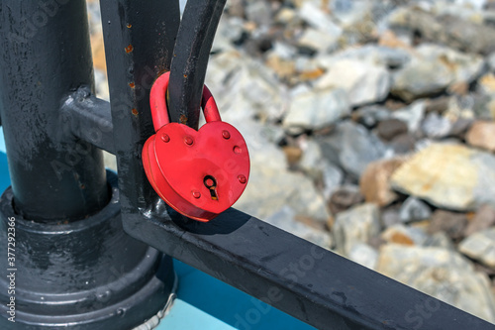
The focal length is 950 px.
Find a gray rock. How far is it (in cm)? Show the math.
Position in the image: (281, 194)
Opposite edges: (246, 188), (324, 201)
Span in pixels = sqrt((324 - 246)^2 + (201 - 188)^2) = 79 px
True span: about 10.8 cm
Depth = focal length * true span / span in pixels = 950 * 10.8 / 79 = 129.9 cm
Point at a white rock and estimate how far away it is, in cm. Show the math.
Position in the image: (357, 80)
Opposite edges: (324, 74), (389, 87)
Span in pixels = sqrt((389 - 324)^2 + (87 - 74)^2) = 66 px
True span: about 10.8 cm
Depth = focal length * true span / span in pixels = 950 * 10.8 / 66 = 155.5 cm
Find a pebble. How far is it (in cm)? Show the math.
Position in the image: (352, 148)
Opposite edges: (320, 142), (385, 154)
Span in pixels = sqrt((385 - 320)^2 + (154 - 142)^2) = 66 px
True span: about 10.1 cm
Depth = focal length * true span / span in pixels = 950 * 10.1 / 66 = 145.4 cm
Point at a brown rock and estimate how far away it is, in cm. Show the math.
Position in the image: (379, 181)
Opposite edges: (371, 202), (387, 160)
Span in pixels = sqrt((387 - 371)^2 + (202 - 160)^2) = 45 px
True span: about 6.5 cm
Depth = focal length * true span / span in pixels = 950 * 6.5 / 45 = 137.2 cm
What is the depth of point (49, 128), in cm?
65.2
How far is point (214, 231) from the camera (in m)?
0.65
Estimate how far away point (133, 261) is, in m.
0.68
